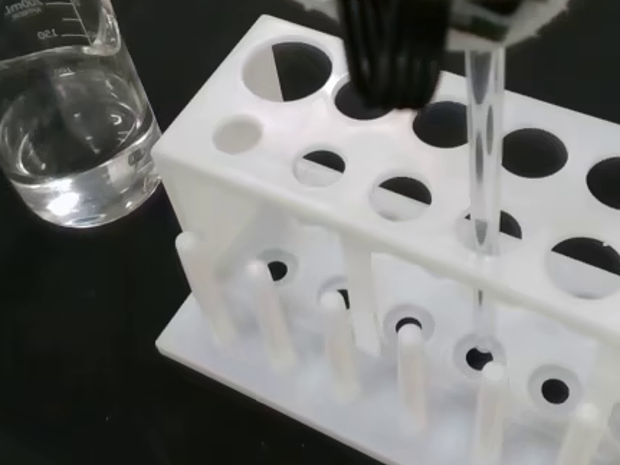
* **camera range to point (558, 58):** 41cm
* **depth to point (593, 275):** 33cm
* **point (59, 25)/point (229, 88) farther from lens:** point (59, 25)
